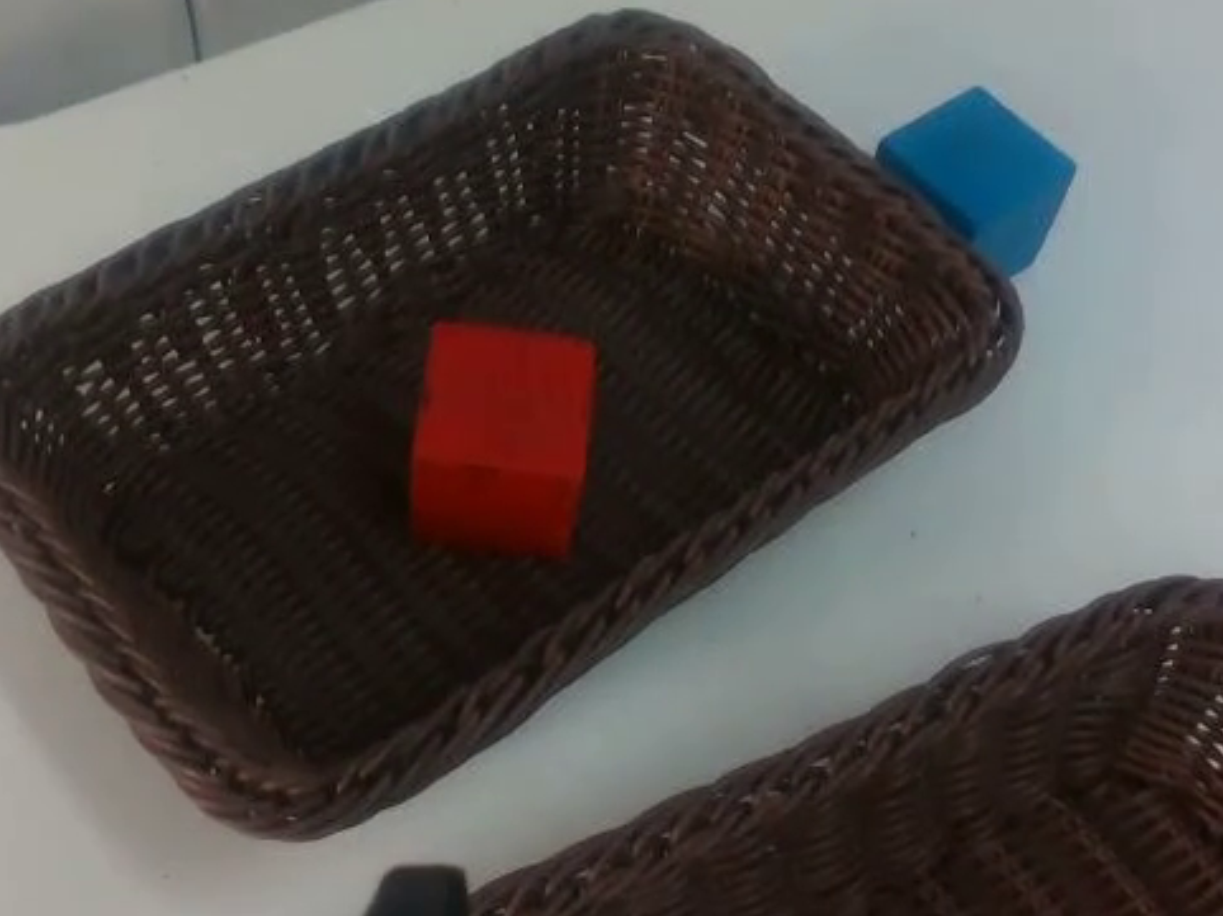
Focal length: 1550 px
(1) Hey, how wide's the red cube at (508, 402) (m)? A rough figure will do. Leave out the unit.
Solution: 0.05
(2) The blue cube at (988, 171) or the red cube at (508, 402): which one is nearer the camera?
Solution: red cube
